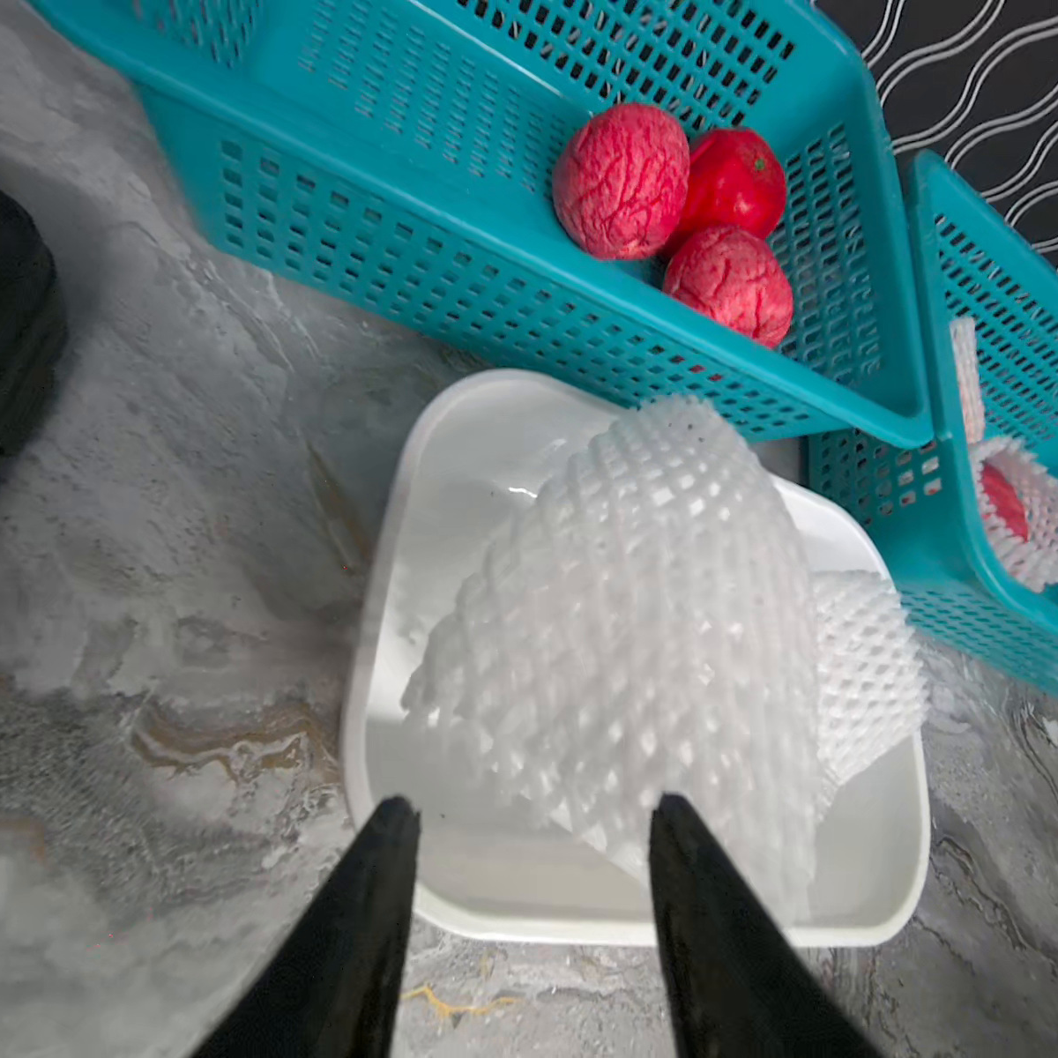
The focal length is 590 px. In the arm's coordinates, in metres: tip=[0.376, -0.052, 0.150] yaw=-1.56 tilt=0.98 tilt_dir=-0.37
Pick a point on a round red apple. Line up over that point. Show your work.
Round red apple: at (737, 182)
Spot straight below the gripper: (349, 802)
Error right in the image ≈ 0.154 m
Error up in the image ≈ 0.284 m
Image right, in the arm's axes = (cos(yaw), sin(yaw)) = (cos(-1.56), sin(-1.56)) = (0.011, -1.000)
Image up, in the arm's axes = (-sin(yaw), cos(yaw)) = (1.000, 0.011)
Move = error right * image right + error up * image up = 0.154 * (0.011, -1.000) + 0.284 * (1.000, 0.011) = (0.286, -0.151) m
Goal = tip + move = (0.376, -0.052) + (0.286, -0.151) = (0.662, -0.203) m
Length of the move = sqrt(0.286^2 + (-0.151)^2) = 0.323 m
Lined up to begin with (within 0.02 m)? 0.323 >= 0.02, so no
